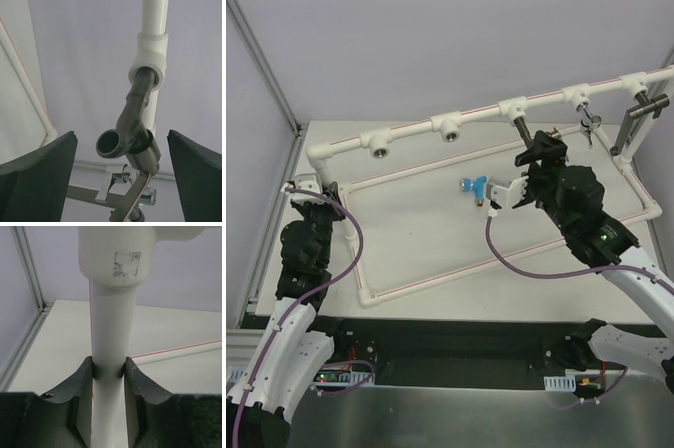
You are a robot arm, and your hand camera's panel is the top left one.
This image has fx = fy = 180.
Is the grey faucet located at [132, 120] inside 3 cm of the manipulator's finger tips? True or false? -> true
